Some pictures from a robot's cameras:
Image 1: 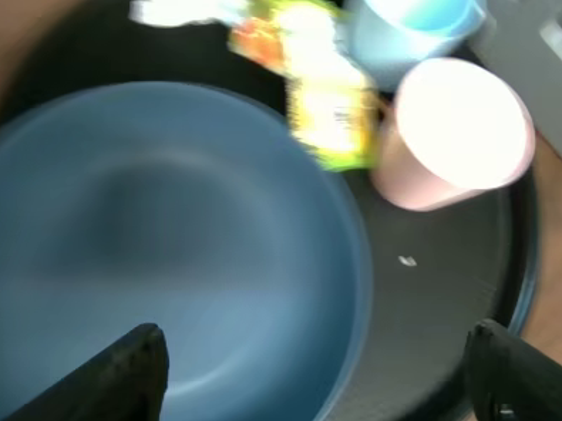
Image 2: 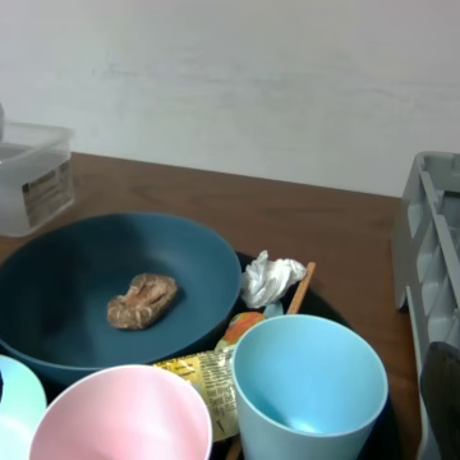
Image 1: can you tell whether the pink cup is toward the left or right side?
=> right
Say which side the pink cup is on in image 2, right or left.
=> left
